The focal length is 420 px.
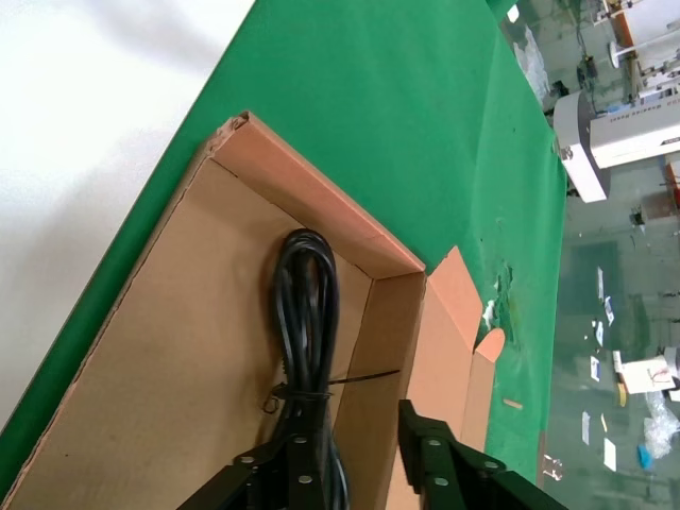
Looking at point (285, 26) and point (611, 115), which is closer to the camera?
point (285, 26)

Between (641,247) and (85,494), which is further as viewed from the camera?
(641,247)

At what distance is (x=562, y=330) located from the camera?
2.676 meters

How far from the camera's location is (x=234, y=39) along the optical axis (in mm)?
272

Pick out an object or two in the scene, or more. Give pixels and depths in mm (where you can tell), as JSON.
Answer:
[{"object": "cord", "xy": [306, 308]}, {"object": "box wall", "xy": [320, 203], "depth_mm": 270}]

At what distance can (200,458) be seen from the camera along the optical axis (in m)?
0.227

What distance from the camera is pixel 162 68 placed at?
0.233 metres

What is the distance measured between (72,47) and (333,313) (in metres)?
0.199

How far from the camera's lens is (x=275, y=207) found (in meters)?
0.283

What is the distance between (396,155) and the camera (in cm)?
39.5

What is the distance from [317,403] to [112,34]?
0.230 meters

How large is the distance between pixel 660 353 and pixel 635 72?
2915 mm

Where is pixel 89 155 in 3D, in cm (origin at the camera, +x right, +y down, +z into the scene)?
(-12.3, -5.0, 20.1)

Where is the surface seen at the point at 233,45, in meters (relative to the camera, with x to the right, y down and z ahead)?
(-0.072, -0.140, 0.272)

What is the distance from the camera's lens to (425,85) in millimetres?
444

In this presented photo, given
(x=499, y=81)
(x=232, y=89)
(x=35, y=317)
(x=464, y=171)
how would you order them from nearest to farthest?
(x=35, y=317)
(x=232, y=89)
(x=464, y=171)
(x=499, y=81)

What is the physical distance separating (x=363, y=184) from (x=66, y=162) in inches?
8.67

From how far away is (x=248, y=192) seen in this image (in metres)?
0.268
